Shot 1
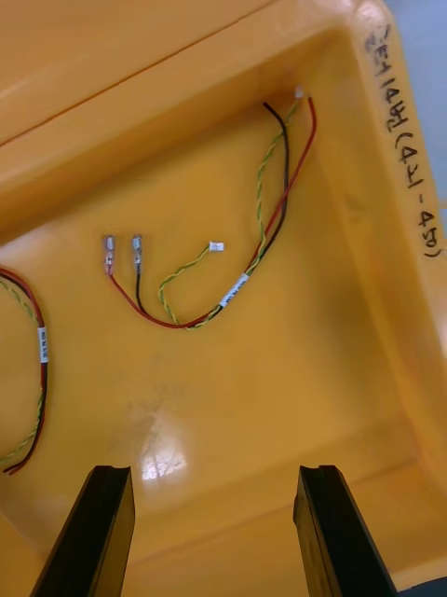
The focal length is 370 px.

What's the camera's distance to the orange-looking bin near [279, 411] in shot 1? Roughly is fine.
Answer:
0.26 metres
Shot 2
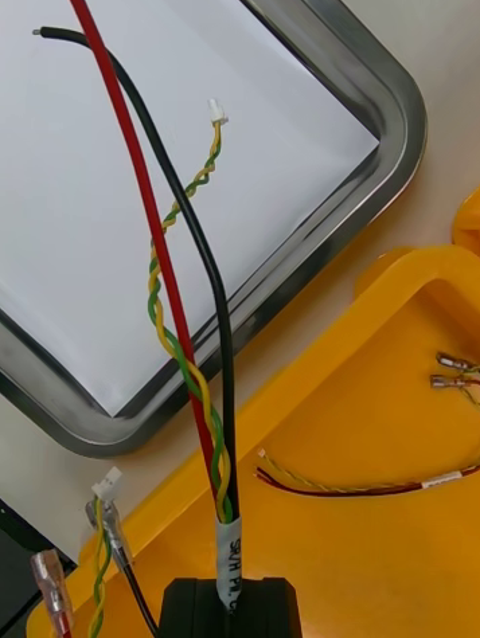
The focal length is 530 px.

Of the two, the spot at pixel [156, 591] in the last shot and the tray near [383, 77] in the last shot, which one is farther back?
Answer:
the spot at pixel [156, 591] in the last shot
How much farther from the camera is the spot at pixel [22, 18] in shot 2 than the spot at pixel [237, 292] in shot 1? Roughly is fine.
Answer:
0.05 metres
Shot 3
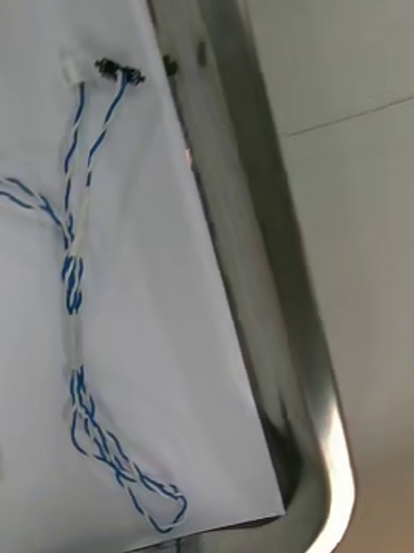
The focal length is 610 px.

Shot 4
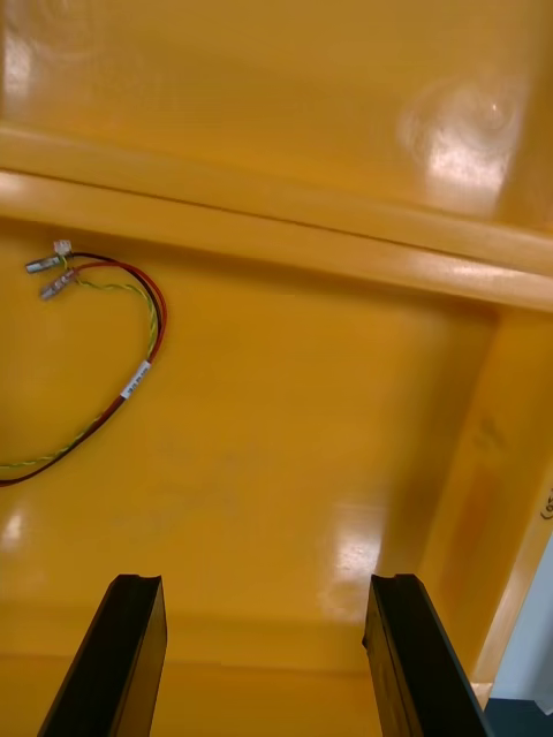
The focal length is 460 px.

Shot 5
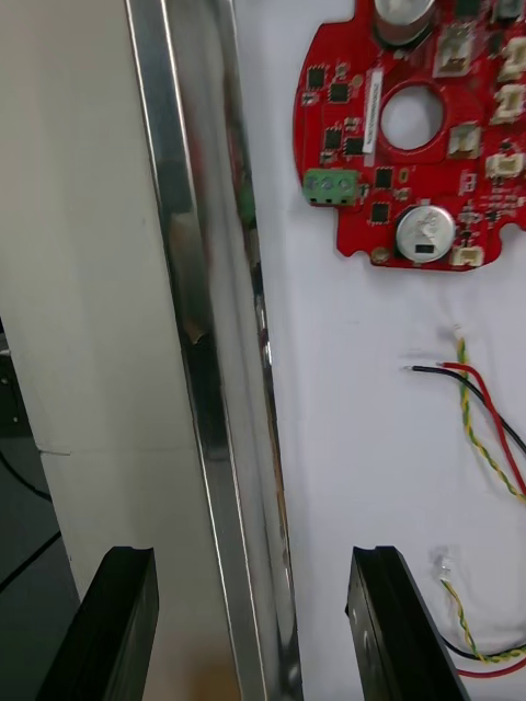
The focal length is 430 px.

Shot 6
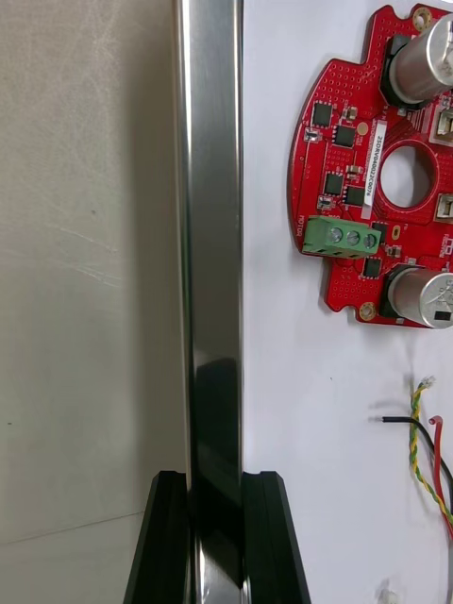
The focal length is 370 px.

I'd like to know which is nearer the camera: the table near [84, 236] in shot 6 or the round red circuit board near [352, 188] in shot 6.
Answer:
the table
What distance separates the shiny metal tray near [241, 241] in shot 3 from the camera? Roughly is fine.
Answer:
0.20 metres
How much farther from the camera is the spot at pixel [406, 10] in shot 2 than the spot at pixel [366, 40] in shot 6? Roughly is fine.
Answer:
0.14 metres
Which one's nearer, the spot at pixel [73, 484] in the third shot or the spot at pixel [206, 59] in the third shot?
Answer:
the spot at pixel [206, 59] in the third shot
